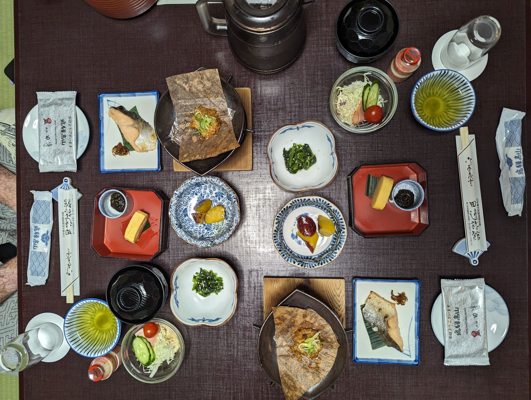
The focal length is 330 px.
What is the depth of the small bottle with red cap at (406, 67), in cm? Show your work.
Edges: (418, 48), (390, 78)
Actual size ≈ 6.8 cm
Apparent size = √((418 - 390)² + (78 - 48)²) = 41 px
Depth = focal length · actual size / apparent size = 330 · 6.8 / 41 = 54.7 cm
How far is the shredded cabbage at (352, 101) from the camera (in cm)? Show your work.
Edges: (339, 119), (378, 90)
Actual size ≈ 8.9 cm
Apparent size = √((378 - 339)² + (119 - 90)²) = 49 px
Depth = focal length · actual size / apparent size = 330 · 8.9 / 49 = 59.9 cm
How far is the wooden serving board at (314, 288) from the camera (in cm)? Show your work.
Edges: (263, 301), (345, 302)
Actual size ≈ 15.1 cm
Apparent size = √((345 - 263)² + (302 - 301)²) = 82 px
Depth = focal length · actual size / apparent size = 330 · 15.1 / 82 = 60.8 cm
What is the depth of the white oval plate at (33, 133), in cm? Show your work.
Edges: (22, 133), (89, 133)
Actual size ≈ 13.1 cm
Apparent size = 89 - 22 = 67 px
Depth = focal length · actual size / apparent size = 330 · 13.1 / 67 = 64.5 cm
